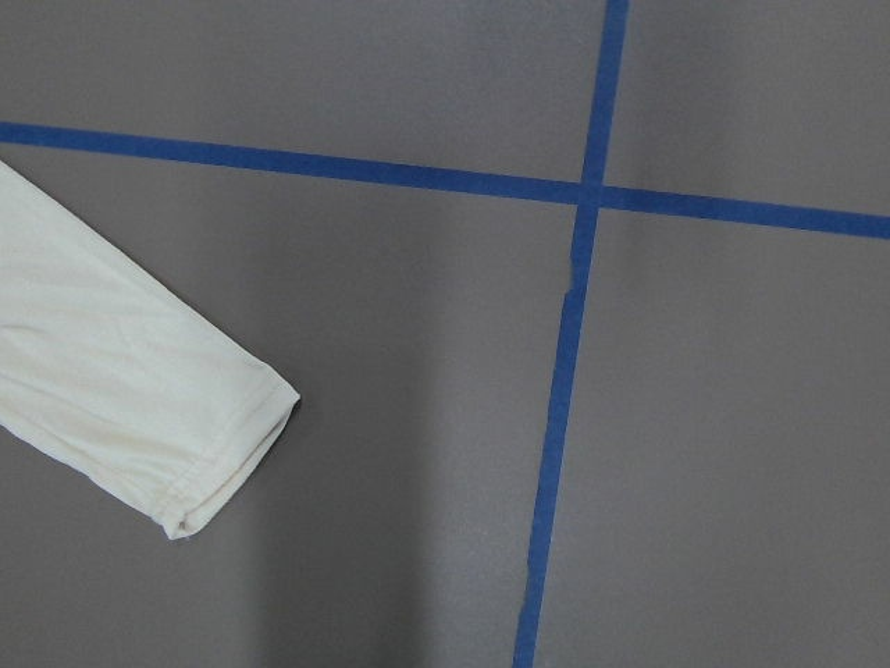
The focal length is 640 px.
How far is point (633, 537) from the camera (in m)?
0.31
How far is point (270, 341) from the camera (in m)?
0.32
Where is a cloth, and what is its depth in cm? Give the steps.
Location: (121, 383)
Edge pixels: (29, 442), (154, 280)
Span in the image = sqrt((154 - 29)^2 + (442 - 280)^2) = 205 px
Actual span ≈ 10.8 cm
Depth = focal length * actual span / span in the image = 640 * 10.8 / 205 = 33.7 cm
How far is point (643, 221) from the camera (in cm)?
29.7
